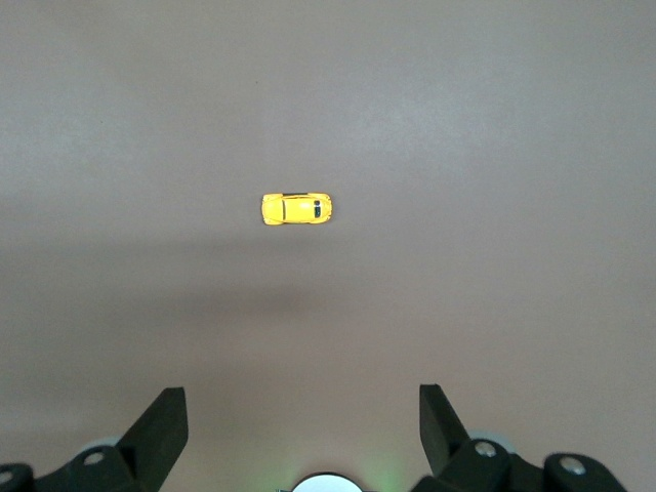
distance from fingertips to the yellow beetle car - 43.3 centimetres.
